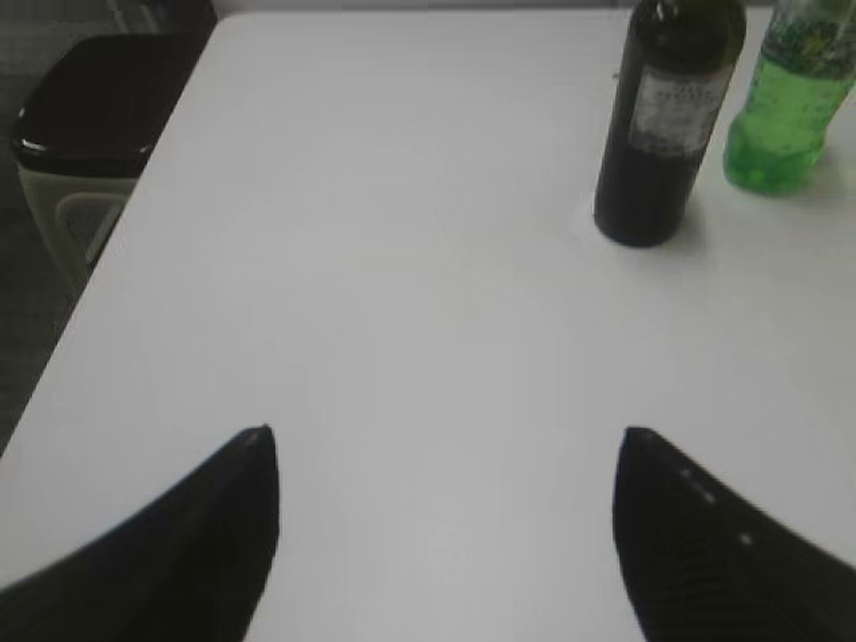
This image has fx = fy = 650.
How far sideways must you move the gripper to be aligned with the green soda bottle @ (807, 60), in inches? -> Roughly 8.5 inches right for the green soda bottle @ (807, 60).
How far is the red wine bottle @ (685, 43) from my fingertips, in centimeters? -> 30.2 centimeters away.
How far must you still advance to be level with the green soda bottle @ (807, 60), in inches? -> Around 12.3 inches to go.
